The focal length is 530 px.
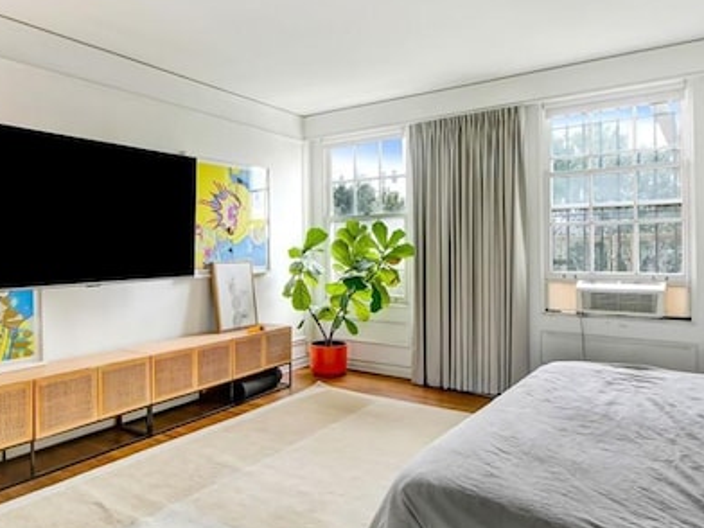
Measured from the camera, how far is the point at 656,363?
4155mm

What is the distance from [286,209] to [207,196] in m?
1.15

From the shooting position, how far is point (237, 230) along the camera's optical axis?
16.1ft

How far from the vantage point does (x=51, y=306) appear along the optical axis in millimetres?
3404

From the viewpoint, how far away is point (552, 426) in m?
2.13

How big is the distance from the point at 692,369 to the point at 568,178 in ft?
5.68

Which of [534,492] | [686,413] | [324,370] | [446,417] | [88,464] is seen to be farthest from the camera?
[324,370]

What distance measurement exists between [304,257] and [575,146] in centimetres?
271

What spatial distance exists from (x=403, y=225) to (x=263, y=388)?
216 centimetres

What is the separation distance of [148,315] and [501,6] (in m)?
3.30

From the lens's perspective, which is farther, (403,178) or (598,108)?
(403,178)

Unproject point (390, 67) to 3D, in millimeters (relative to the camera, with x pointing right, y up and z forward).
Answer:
(298, 1593, 4352)

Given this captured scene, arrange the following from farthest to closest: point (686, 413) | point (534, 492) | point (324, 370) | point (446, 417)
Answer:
1. point (324, 370)
2. point (446, 417)
3. point (686, 413)
4. point (534, 492)

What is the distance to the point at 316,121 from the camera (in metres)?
5.78

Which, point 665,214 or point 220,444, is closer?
point 220,444

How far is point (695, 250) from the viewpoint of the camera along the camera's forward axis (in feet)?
13.2

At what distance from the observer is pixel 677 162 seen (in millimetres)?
4193

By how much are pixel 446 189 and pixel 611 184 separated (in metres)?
1.35

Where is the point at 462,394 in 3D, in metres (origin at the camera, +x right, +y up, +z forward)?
(0.98, -1.18, 4.84)

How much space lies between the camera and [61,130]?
3519mm

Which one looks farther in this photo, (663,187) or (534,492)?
(663,187)

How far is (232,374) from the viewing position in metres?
4.29

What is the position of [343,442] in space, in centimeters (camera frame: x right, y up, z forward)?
(-6, -120, 354)
